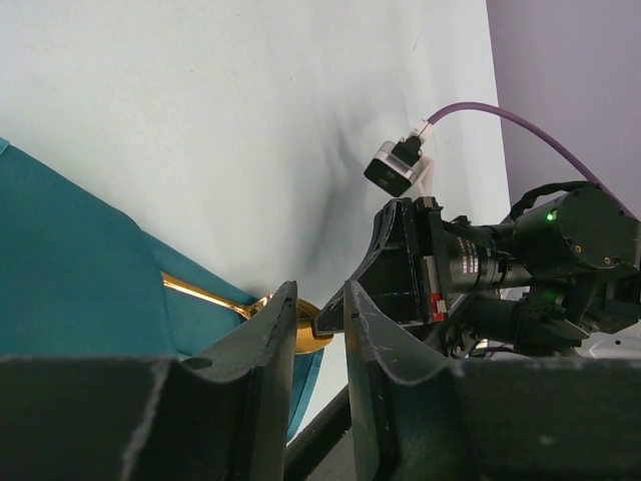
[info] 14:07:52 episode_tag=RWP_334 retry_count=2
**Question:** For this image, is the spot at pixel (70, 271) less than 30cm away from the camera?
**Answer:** Yes

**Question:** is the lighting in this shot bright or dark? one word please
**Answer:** bright

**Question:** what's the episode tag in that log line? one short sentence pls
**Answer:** the episode tag is RWP_334.

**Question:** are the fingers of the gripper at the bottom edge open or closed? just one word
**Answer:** open

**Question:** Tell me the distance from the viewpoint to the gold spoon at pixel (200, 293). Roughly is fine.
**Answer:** 26cm

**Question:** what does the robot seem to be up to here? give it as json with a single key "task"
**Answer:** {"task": "handling a gold spoon on a teal cloth"}

